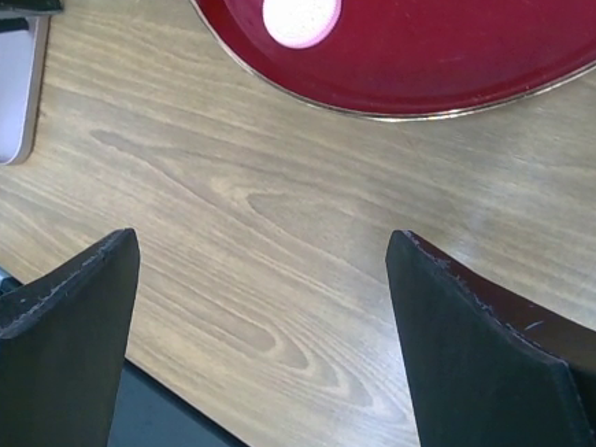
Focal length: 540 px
What is the direct line distance between the surface at 329,365 and the surface at 513,66 in centimetres? No need to be exact. Number only. 18
how far away is the surface at 314,336 from the camera in this shot
[centimetres] No need to be exact. Number only. 30
Is the surface at 329,365 more in the foreground than the surface at 147,423? (Y/N) Y
Is the surface at 345,48 nearer the camera than the surface at 28,95, or is it the reverse? surface at 345,48
Does the surface at 513,66 or the surface at 92,331 sit farther from the camera? surface at 513,66
How far is the surface at 345,48 located from the surface at 314,336 in centimetres? No need to be exact. Number only. 16
